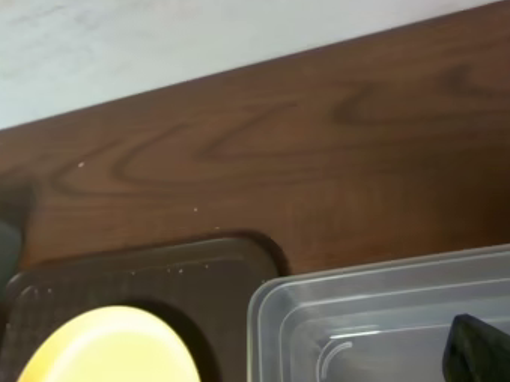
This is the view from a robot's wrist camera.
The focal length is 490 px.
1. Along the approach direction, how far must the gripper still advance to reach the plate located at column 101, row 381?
0.227 meters
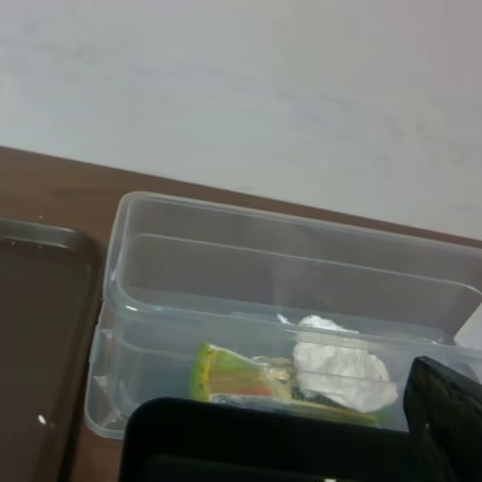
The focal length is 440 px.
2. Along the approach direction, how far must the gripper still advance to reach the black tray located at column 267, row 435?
0.105 meters
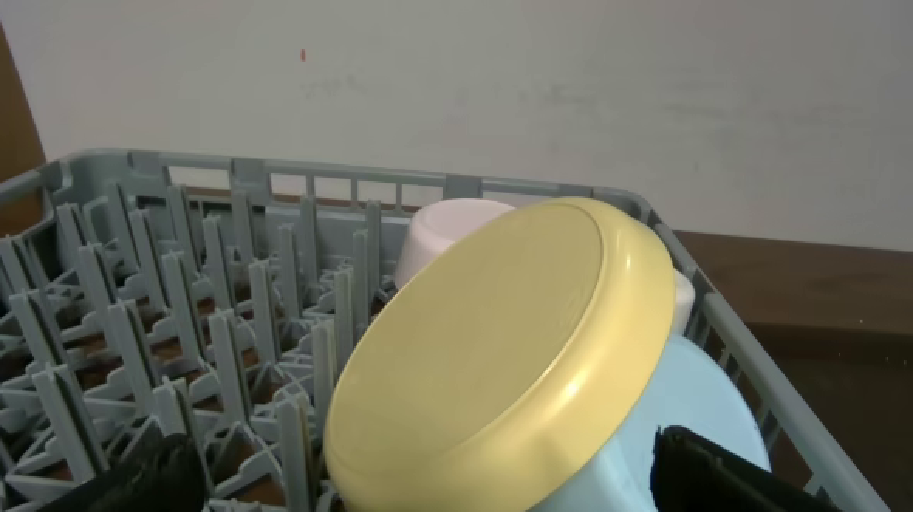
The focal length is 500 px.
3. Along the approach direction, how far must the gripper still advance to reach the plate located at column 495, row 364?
0.081 meters
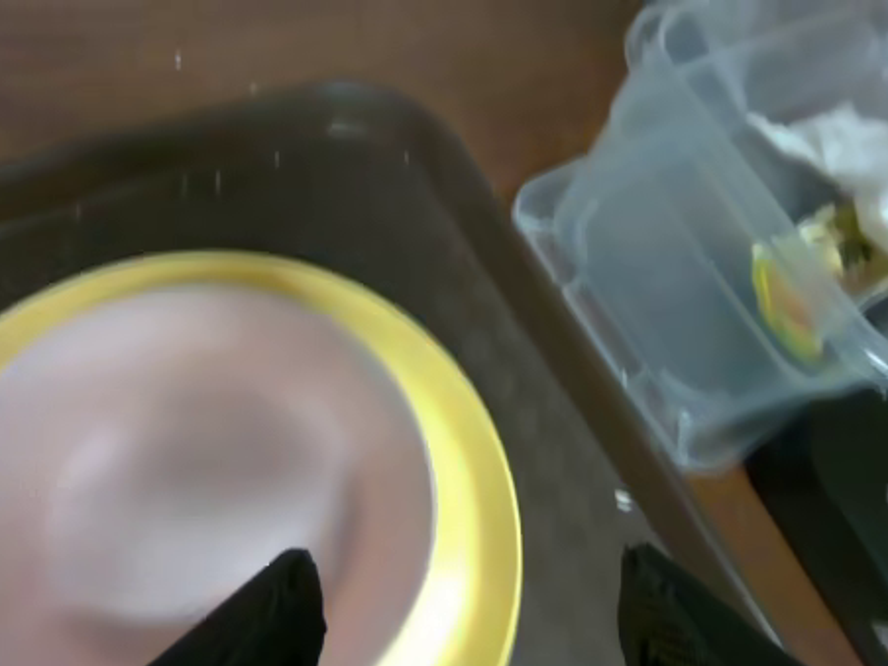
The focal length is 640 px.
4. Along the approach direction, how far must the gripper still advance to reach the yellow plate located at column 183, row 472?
0.096 meters
